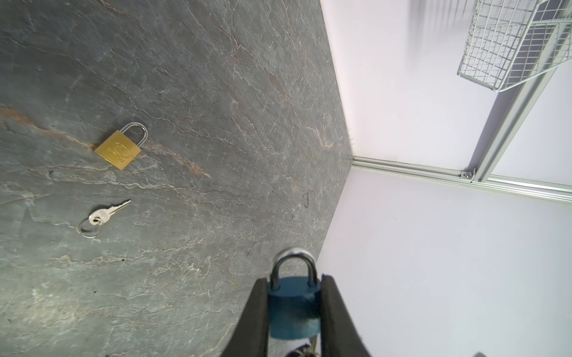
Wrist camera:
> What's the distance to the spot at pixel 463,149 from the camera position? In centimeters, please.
Approx. 59.7 cm.
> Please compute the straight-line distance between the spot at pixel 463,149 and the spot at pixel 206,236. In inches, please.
Approx. 28.5 in.
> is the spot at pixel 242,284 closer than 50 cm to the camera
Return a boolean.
True
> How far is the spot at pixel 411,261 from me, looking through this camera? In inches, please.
Approx. 23.9 in.
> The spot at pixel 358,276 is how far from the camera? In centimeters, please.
Approx. 63.2 cm.
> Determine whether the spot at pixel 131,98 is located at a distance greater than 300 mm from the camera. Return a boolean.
False
